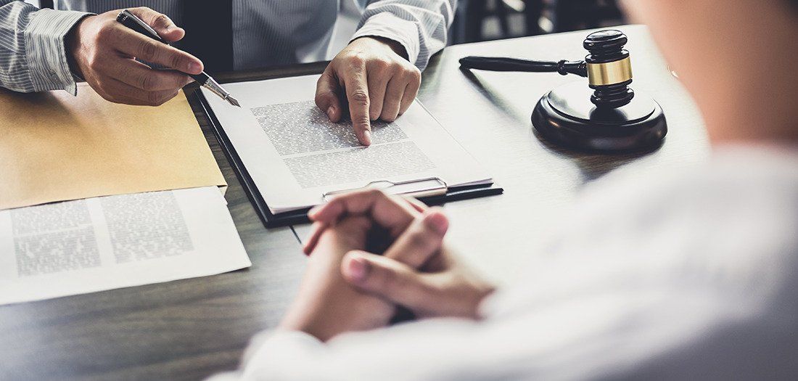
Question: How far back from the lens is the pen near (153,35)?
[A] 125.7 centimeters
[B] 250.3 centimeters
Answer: A

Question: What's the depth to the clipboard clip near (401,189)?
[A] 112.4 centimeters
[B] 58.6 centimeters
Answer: A

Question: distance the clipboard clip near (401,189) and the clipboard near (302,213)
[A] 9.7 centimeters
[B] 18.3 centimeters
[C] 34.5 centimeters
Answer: A

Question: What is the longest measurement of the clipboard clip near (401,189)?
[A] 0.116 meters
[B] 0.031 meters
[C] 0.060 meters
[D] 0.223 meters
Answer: A

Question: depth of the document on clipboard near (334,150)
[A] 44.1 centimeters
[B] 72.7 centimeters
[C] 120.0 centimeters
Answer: C

